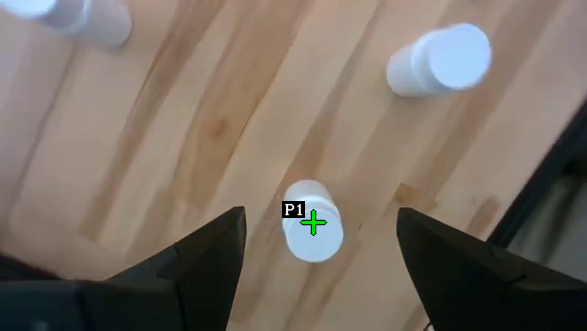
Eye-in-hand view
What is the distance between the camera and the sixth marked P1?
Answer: 0.199 meters
